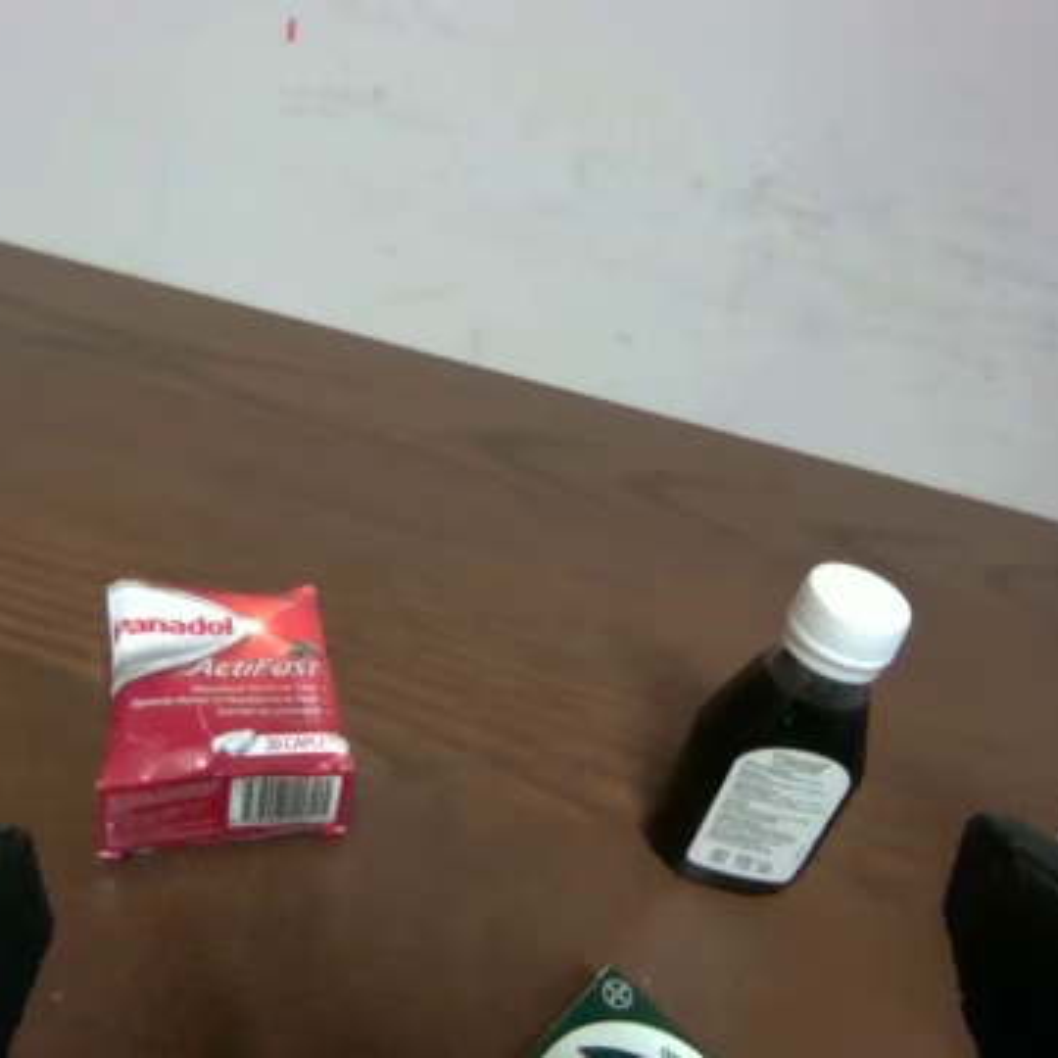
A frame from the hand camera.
If the red box seen at [227, 765] and the white cap seen at [850, 615] were moved into a crowded drawer, which would need the smaller clear patch, the red box seen at [227, 765] or the white cap seen at [850, 615]?
Answer:
the white cap
Starting from the middle of the photo, should the arm slide left or right to avoid the white cap seen at [850, 615]?
Answer:
left
Suppose a drawer is sized exactly for the red box seen at [227, 765]. Could the white cap seen at [850, 615] go in it?
Answer:
yes
